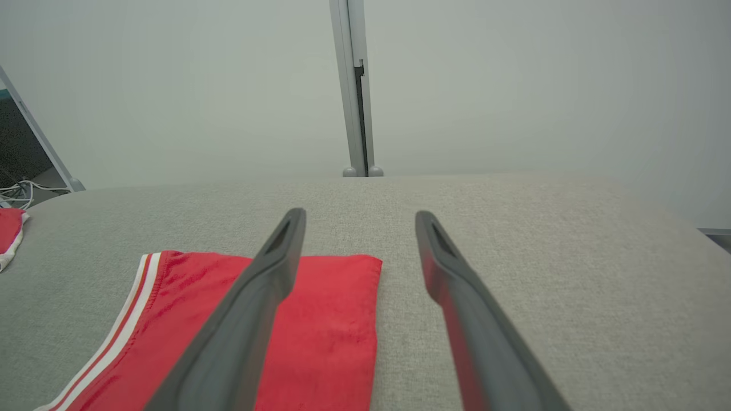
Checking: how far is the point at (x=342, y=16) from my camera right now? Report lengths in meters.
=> Depth: 0.566 meters.
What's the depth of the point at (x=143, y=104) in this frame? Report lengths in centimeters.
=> Its depth is about 73.0 centimeters.
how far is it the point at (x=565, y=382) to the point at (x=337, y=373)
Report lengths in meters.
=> approx 0.146 meters
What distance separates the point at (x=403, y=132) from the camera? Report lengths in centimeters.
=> 67.5 centimeters from the camera.
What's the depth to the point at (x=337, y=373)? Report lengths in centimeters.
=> About 16.5 centimeters.
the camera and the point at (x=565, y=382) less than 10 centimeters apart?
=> No
